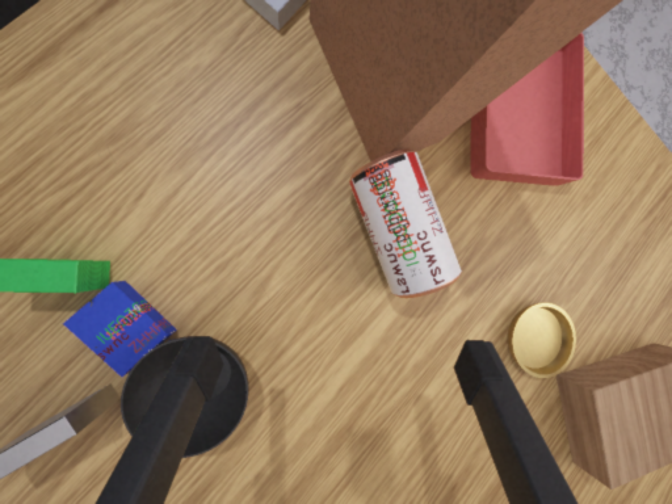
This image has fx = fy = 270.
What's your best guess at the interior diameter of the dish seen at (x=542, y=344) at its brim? About 0.076 m
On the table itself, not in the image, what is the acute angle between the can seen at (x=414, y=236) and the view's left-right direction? About 68°
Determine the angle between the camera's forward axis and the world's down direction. About 10°
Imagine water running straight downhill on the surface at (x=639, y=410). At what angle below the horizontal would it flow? About 0°
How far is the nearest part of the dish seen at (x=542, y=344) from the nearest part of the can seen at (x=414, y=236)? About 0.108 m
